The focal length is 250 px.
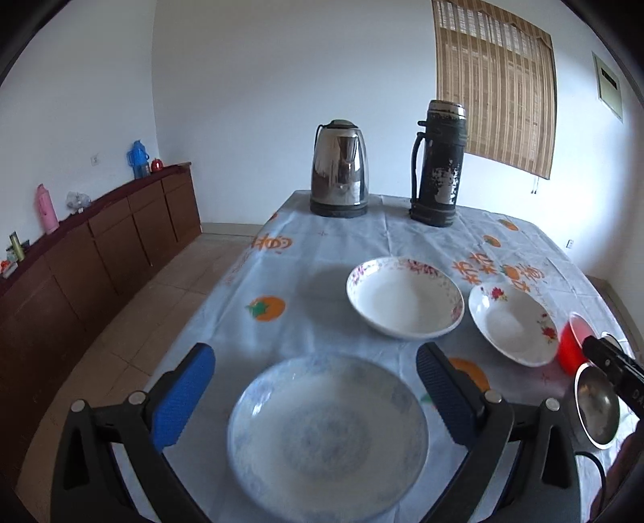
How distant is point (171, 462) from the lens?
0.159 meters

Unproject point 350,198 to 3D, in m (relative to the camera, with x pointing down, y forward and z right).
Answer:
(-0.195, 0.596, 0.090)

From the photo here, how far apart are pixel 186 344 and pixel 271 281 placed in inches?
6.78

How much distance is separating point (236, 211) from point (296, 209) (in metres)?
1.770

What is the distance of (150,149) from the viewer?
6.121 ft

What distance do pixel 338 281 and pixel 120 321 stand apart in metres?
1.782

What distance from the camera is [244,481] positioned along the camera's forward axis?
0.452ft

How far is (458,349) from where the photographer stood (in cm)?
27.4

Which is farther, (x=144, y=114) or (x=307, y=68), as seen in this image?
(x=144, y=114)

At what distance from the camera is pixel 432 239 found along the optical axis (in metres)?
0.517

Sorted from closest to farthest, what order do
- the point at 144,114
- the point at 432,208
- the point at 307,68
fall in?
the point at 432,208 → the point at 307,68 → the point at 144,114

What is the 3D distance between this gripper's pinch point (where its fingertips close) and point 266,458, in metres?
0.143

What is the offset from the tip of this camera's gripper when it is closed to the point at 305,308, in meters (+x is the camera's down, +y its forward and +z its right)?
(0.012, 0.219, -0.013)

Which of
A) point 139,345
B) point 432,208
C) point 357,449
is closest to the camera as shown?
point 357,449

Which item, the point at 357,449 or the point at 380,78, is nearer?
the point at 357,449

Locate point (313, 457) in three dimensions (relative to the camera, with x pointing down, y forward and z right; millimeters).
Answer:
(165, 178, -1)

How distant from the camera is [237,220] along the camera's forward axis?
90.17 inches

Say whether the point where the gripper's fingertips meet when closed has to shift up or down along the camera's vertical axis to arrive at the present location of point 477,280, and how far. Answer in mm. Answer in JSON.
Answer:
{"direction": "up", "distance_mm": 25}

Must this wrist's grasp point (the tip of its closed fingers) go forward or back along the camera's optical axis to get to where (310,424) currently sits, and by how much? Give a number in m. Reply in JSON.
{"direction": "forward", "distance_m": 0.076}

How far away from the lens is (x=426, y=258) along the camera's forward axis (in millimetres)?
454

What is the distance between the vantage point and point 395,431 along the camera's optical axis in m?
0.190

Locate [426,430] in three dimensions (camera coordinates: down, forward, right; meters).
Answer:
(0.136, 0.168, 0.098)

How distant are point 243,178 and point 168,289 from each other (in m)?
1.146

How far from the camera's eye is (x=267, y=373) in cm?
22.4

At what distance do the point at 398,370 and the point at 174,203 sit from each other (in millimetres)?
2298

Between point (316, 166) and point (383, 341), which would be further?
point (316, 166)

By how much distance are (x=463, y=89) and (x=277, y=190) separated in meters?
1.776
